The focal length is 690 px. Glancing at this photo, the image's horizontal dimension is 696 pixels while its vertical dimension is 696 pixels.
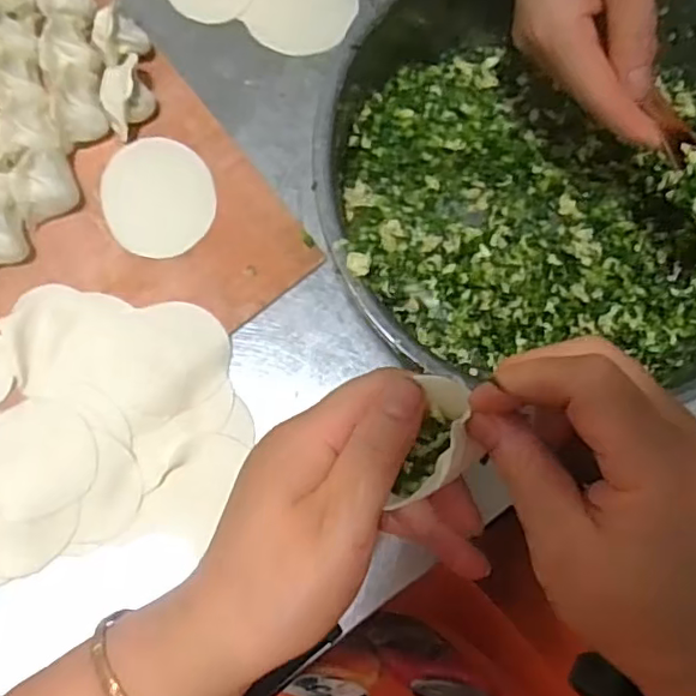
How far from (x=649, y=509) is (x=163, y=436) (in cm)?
29.3

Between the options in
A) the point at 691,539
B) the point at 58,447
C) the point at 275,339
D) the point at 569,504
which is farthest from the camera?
the point at 275,339

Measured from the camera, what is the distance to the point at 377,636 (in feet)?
1.58

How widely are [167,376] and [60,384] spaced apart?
0.216 feet

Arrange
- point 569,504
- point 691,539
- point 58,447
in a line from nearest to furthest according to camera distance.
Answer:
point 691,539, point 569,504, point 58,447

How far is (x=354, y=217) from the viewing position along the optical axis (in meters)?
0.44

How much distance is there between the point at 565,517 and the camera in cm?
23.9

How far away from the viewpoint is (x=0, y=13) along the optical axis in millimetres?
441

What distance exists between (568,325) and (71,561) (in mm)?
349

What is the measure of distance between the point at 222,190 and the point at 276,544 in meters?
0.30

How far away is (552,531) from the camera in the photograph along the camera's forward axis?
241 mm

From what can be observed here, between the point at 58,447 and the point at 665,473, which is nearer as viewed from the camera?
the point at 665,473

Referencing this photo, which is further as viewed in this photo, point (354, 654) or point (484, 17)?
point (484, 17)

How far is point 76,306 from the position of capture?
437mm

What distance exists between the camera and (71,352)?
42.3cm

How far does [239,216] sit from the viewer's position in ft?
1.51

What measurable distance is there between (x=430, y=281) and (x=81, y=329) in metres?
0.22

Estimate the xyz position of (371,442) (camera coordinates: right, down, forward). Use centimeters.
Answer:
(0.8, 3.3, 24.1)

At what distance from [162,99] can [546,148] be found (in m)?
0.26

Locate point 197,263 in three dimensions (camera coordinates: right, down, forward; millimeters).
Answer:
(-98, -53, 454)

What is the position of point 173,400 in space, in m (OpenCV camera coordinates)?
(-0.109, 0.033, 0.427)

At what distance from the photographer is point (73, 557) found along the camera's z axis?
0.41 metres

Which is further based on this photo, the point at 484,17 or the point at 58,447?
the point at 484,17
